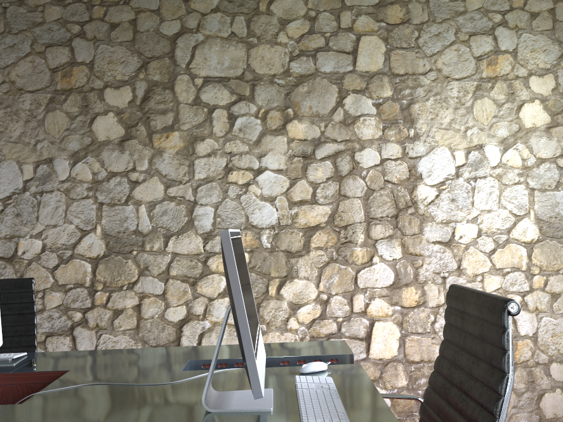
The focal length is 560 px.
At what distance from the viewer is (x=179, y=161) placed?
10.7 feet

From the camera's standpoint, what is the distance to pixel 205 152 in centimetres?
325

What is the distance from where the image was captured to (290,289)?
127 inches

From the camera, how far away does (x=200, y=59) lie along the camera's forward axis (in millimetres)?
3270

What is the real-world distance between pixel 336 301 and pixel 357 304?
0.38 feet

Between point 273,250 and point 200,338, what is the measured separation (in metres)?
0.64

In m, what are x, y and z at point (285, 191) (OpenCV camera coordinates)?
(0.02, -0.11, 3.26)

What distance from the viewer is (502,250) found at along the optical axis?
326 centimetres

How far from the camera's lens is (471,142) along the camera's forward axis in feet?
10.8

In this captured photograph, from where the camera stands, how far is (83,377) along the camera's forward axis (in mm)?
1941

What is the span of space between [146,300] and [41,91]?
1.36 metres

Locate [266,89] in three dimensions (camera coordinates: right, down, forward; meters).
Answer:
(-0.09, -0.72, 3.27)

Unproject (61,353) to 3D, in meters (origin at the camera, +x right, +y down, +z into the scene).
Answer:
(-0.91, 0.59, 2.35)

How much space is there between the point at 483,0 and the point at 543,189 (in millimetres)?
1188

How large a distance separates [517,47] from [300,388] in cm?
260

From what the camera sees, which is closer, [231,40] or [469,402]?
[469,402]

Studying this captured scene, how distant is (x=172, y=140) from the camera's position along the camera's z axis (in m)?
3.25

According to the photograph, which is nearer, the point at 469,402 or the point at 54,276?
the point at 469,402

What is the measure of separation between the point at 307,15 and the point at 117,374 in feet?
7.54

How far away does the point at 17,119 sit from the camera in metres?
3.24

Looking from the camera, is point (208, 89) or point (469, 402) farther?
point (208, 89)
